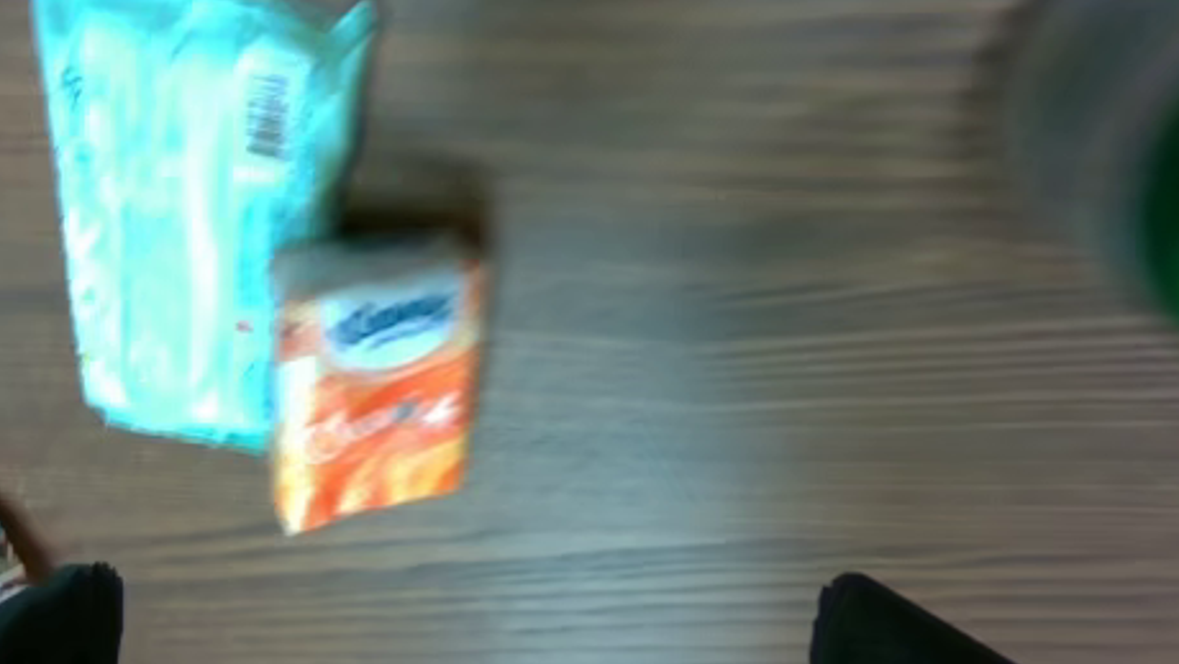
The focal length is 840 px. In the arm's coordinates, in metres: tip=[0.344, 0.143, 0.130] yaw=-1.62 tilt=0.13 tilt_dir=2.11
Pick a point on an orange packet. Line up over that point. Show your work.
Orange packet: pixel (385, 298)
Spot straight below the gripper: (536, 184)
Gap right in the image ≈ -0.031 m
Gap up in the image ≈ -0.016 m
Image right, in the arm's axes = (cos(yaw), sin(yaw)) = (cos(-1.62), sin(-1.62)) = (-0.049, -0.999)
Image up, in the arm's axes = (-sin(yaw), cos(yaw)) = (0.999, -0.049)
Move = gap right * image right + gap up * image up = -0.031 * (-0.049, -0.999) + (-0.016) * (0.999, -0.049) = (-0.014, 0.032) m
New position = tip + move = (0.344, 0.143) + (-0.014, 0.032) = (0.330, 0.175) m
Length of the move = sqrt((-0.014)^2 + 0.032^2) = 0.035 m
Lined up already (within 0.02 m)? 0.035 >= 0.02, so no
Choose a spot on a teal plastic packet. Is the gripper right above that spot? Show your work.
Teal plastic packet: pixel (203, 75)
Spot straight below the gripper: (536, 184)
Gap right in the image ≈ -0.078 m
Gap up in the image ≈ 0.030 m
Image right, in the arm's axes = (cos(yaw), sin(yaw)) = (cos(-1.62), sin(-1.62)) = (-0.049, -0.999)
Image up, in the arm's axes = (-sin(yaw), cos(yaw)) = (0.999, -0.049)
Move = gap right * image right + gap up * image up = -0.078 * (-0.049, -0.999) + 0.030 * (0.999, -0.049) = (0.034, 0.076) m
New position = tip + move = (0.344, 0.143) + (0.034, 0.076) = (0.378, 0.219) m
Length of the move = sqrt(0.034^2 + 0.076^2) = 0.083 m
Lined up (within 0.02 m)? 0.083 >= 0.02, so no
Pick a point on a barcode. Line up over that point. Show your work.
Barcode: pixel (270, 83)
Spot straight below the gripper: (536, 184)
Gap right in the image ≈ -0.062 m
Gap up in the image ≈ 0.029 m
Image right, in the arm's axes = (cos(yaw), sin(yaw)) = (cos(-1.62), sin(-1.62)) = (-0.049, -0.999)
Image up, in the arm's axes = (-sin(yaw), cos(yaw)) = (0.999, -0.049)
Move = gap right * image right + gap up * image up = -0.062 * (-0.049, -0.999) + 0.029 * (0.999, -0.049) = (0.032, 0.061) m
New position = tip + move = (0.344, 0.143) + (0.032, 0.061) = (0.376, 0.204) m
Length of the move = sqrt(0.032^2 + 0.061^2) = 0.069 m
Lined up already (within 0.02 m)? 0.069 >= 0.02, so no
